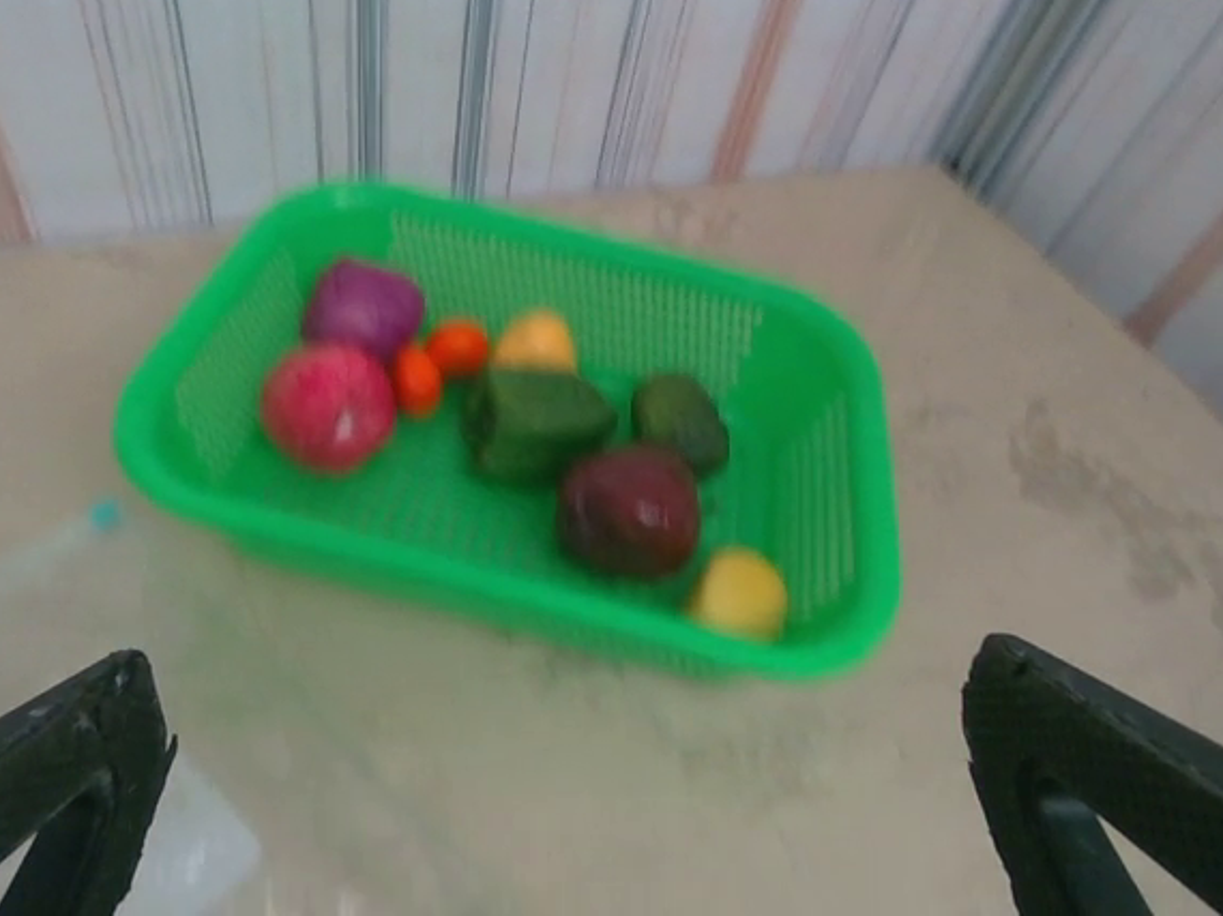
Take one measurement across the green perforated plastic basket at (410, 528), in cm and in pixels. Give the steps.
Real size ≈ 37.1 cm
Opposite edges: (169, 328), (892, 521)
Apparent size = √((892 - 169)² + (521 - 328)²) = 748 px
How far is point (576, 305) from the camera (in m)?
0.55
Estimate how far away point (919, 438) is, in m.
0.58
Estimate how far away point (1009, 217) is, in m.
0.88
